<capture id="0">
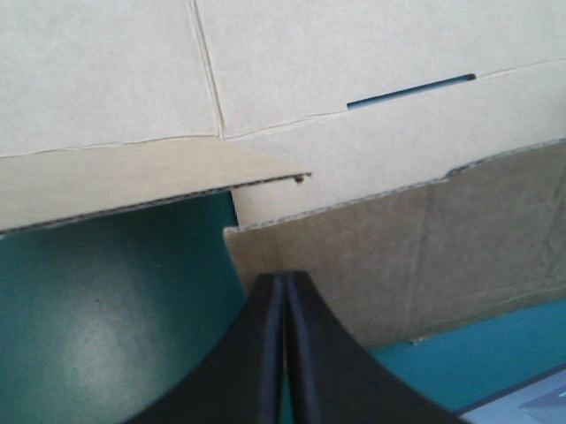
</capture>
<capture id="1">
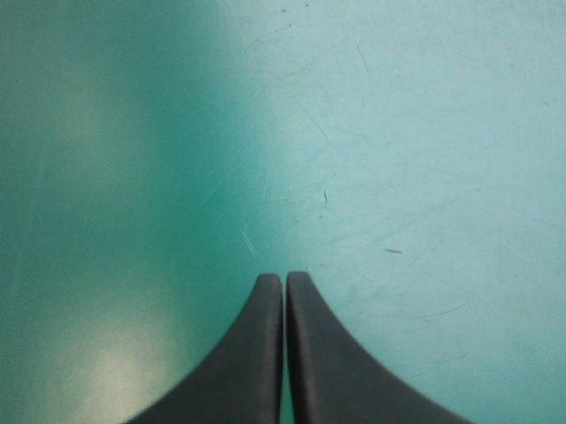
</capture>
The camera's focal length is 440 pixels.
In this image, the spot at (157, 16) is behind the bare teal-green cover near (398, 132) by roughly 4.0 cm.
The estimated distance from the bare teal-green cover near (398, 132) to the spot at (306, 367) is 21.1 cm.
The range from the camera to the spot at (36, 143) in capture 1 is 28.2 cm.
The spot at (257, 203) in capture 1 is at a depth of 25.7 cm.
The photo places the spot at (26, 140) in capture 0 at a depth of 18.3 cm.
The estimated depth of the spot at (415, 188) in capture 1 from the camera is 25.2 cm.
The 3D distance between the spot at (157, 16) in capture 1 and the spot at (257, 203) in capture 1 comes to 15.3 cm.
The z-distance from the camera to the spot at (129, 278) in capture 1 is 25.0 cm.
